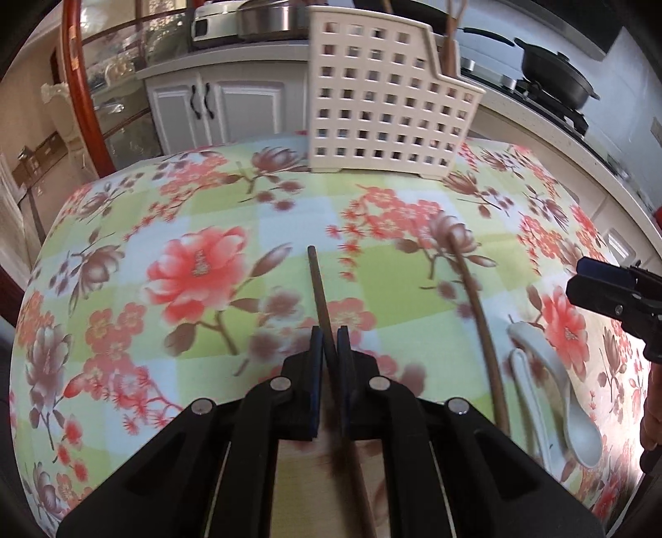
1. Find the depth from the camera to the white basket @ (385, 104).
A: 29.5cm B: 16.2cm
B
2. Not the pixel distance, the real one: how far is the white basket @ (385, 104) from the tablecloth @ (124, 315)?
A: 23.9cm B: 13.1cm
A
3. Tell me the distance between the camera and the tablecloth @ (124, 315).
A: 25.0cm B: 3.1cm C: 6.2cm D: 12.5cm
D
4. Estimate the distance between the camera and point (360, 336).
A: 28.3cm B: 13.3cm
B
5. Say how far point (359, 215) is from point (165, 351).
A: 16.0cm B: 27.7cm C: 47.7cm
A
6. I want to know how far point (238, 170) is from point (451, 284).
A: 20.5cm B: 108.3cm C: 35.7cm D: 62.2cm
A
